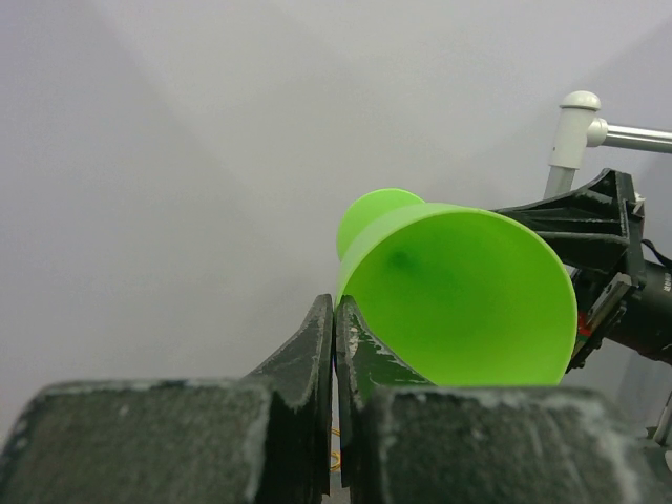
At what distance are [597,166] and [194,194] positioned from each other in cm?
57.3

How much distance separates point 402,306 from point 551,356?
3.02 inches

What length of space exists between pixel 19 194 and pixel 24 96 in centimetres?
11.6

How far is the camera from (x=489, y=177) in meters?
0.562

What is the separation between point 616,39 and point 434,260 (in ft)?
1.831

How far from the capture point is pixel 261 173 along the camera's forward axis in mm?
519

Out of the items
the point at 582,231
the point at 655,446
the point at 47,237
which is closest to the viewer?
the point at 582,231

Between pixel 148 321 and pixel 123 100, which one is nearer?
pixel 123 100

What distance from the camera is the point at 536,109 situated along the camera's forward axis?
1.804ft

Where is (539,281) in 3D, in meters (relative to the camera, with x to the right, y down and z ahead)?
(0.068, 0.011, 0.142)

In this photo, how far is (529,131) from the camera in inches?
21.90

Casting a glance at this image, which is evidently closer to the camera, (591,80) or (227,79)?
(227,79)

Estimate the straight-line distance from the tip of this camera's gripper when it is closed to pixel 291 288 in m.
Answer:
0.424

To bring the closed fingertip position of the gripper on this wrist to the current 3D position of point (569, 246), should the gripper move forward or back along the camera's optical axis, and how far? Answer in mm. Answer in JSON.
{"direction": "forward", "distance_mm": 64}

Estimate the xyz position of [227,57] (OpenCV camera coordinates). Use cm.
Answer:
(-13.5, -22.8, 47.7)

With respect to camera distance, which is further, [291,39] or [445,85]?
[445,85]

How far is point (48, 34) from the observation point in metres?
0.447

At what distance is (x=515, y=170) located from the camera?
56.5 centimetres

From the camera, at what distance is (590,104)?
1.054ft

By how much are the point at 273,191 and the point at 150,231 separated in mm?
165

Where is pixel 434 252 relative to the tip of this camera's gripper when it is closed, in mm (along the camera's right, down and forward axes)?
(46, -19, 45)

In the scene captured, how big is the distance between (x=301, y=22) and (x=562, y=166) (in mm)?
334

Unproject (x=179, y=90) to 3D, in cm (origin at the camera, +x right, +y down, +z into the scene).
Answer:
(-19.3, -19.0, 48.0)

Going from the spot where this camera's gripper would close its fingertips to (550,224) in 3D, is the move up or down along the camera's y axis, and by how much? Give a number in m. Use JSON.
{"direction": "up", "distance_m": 0.035}

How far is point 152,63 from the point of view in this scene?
1.536 ft

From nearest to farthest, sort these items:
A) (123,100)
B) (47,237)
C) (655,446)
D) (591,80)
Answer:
(123,100)
(47,237)
(591,80)
(655,446)

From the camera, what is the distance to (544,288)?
14.0 centimetres
